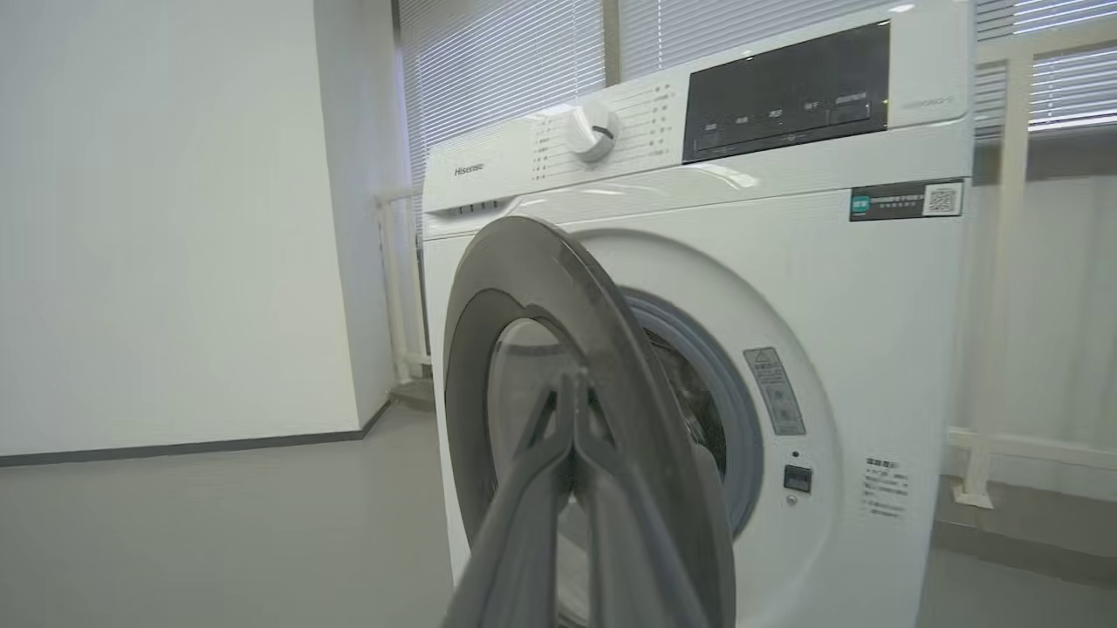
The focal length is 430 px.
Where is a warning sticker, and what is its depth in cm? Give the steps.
Location: (762, 358)
Edges: (758, 348), (793, 435)
Size in the image = √((793 - 758)² + (435 - 348)²) = 94 px
Actual size ≈ 7.4 cm
Depth = focal length × actual size / size in the image = 430 × 7.4 / 94 = 33.9 cm
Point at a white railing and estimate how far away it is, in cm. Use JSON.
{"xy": [1014, 51], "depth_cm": 67.3}
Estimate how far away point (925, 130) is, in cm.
26.7
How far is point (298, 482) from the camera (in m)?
1.264
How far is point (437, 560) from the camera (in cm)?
90.2
